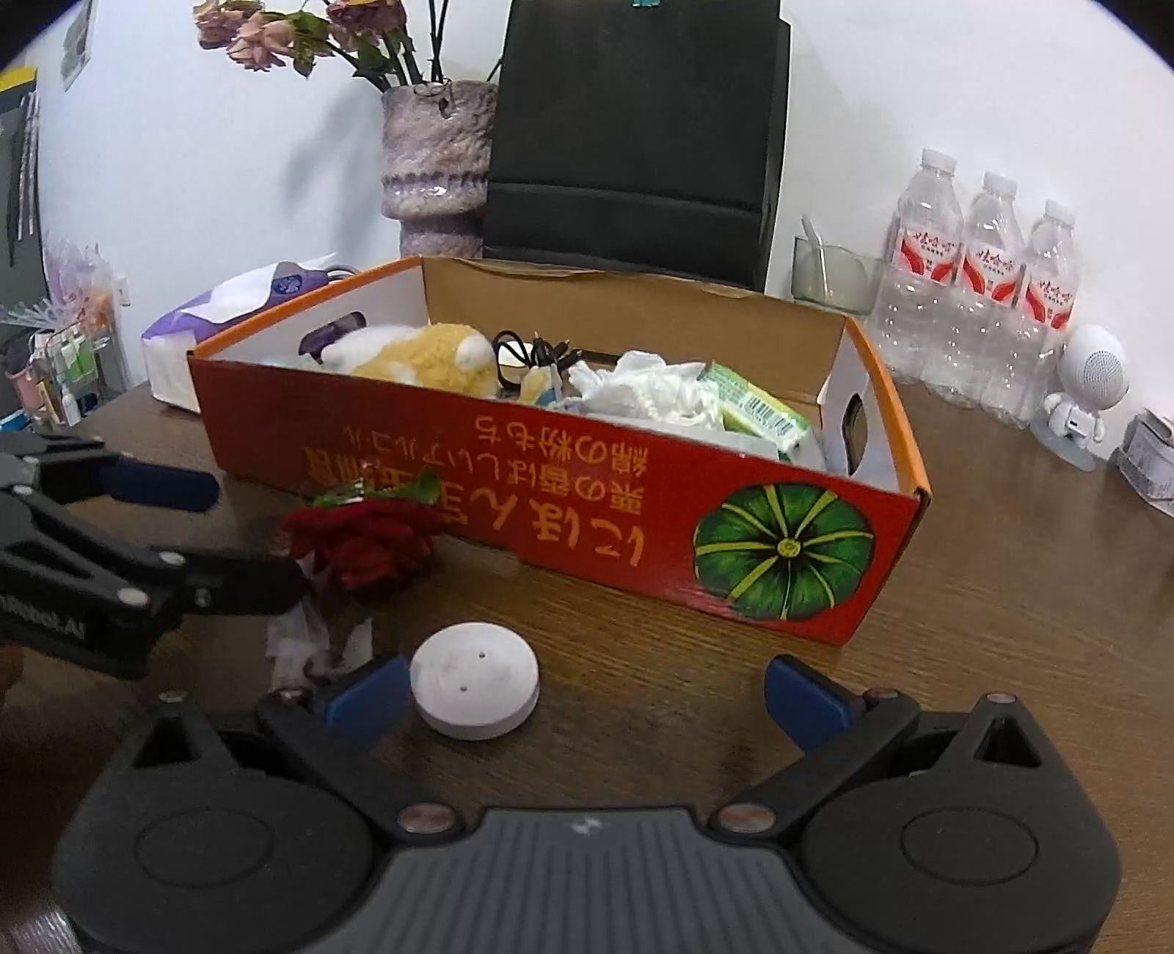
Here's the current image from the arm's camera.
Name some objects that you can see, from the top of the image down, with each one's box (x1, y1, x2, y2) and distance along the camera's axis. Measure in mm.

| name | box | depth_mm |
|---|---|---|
| stone flower vase | [382, 81, 497, 258] | 409 |
| clear plastic bottle | [869, 149, 963, 382] | 350 |
| clear plastic bottle | [923, 172, 1024, 407] | 409 |
| glass cup | [790, 236, 884, 318] | 419 |
| red cardboard box | [190, 258, 930, 644] | 167 |
| purple tissue pack | [141, 262, 330, 413] | 282 |
| yellow and white plush toy | [321, 324, 499, 398] | 251 |
| crumpled white tissue | [567, 351, 724, 431] | 228 |
| red artificial rose | [282, 498, 443, 590] | 174 |
| crumpled white tissue | [266, 555, 373, 691] | 169 |
| white round disc | [410, 622, 539, 740] | 158 |

